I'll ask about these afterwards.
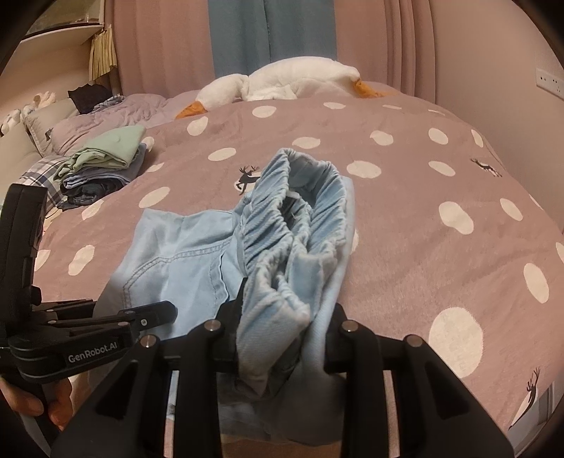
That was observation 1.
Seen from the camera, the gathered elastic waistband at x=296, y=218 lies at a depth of 11.0cm.
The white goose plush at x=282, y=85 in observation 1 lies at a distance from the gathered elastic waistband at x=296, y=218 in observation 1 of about 74.8cm.
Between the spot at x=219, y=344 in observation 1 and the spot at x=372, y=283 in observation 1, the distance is 16.2cm.
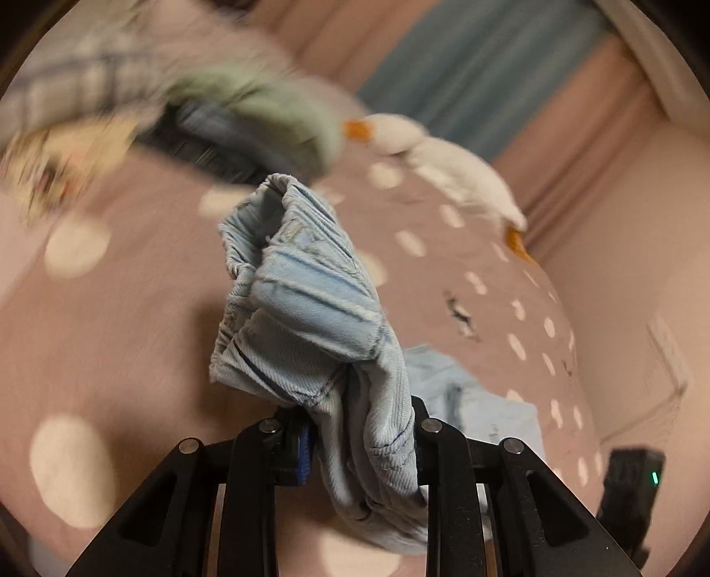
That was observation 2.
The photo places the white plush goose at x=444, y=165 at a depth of 76.7cm.
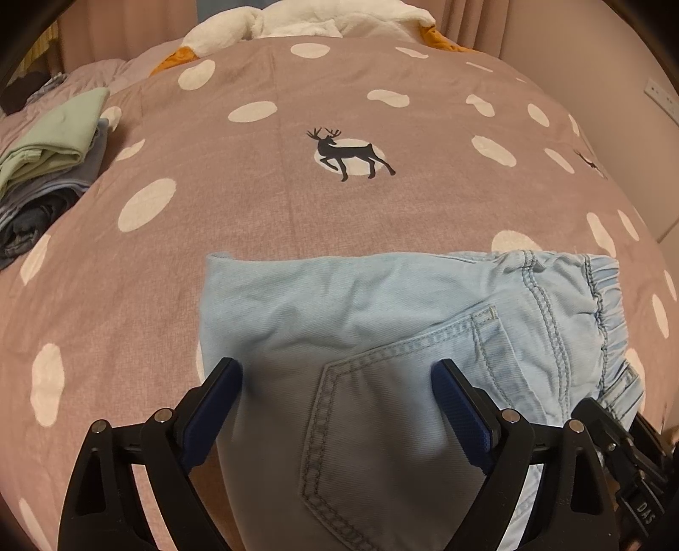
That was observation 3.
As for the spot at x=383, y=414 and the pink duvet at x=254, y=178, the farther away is the pink duvet at x=254, y=178.
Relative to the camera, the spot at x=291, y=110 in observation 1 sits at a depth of 53.2cm.
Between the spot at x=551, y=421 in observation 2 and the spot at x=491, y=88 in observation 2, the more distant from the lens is the spot at x=491, y=88 in observation 2.
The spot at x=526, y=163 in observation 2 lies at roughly 115.4cm from the camera.
